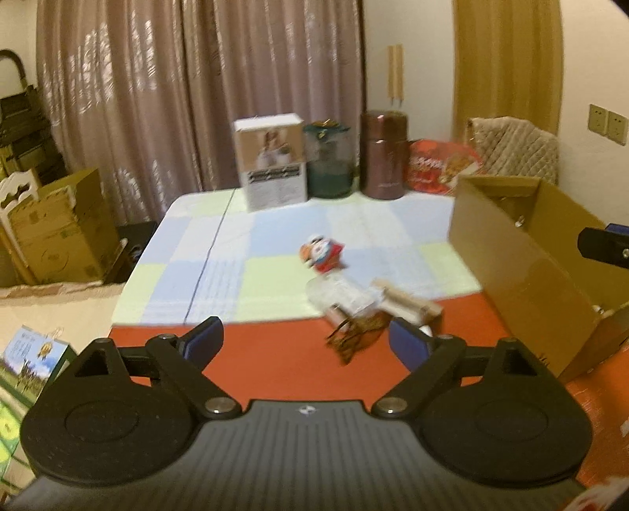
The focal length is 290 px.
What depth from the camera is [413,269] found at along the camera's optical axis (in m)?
0.445

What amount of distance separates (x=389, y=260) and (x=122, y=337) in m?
0.431

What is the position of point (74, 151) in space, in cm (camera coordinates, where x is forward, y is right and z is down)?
(127.6, -139.3, -59.3)

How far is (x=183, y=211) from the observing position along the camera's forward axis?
2.134ft

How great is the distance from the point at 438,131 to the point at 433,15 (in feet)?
1.243

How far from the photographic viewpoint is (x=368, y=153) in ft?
2.011

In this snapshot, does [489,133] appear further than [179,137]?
No

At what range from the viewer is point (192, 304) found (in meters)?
0.402

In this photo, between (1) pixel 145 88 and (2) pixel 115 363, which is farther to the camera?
(1) pixel 145 88

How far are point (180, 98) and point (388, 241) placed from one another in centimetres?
131.2

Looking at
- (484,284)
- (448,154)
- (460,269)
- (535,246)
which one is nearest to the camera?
(535,246)

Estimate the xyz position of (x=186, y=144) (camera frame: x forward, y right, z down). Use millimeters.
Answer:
(1389, -634, -557)

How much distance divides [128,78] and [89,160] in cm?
53.5

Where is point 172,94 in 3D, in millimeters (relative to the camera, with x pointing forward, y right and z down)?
(1248, -694, -804)

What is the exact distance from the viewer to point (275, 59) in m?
1.219

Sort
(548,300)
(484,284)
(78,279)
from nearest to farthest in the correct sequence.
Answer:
1. (548,300)
2. (484,284)
3. (78,279)

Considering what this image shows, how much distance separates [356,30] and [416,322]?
1451 mm

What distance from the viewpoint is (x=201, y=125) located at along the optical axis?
1.285 m

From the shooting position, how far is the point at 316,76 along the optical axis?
126.6 cm

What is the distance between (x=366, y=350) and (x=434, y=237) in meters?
0.289

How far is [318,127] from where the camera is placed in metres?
0.594

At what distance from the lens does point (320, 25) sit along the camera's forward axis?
3.748 feet

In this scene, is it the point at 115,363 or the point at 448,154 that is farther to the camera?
the point at 448,154
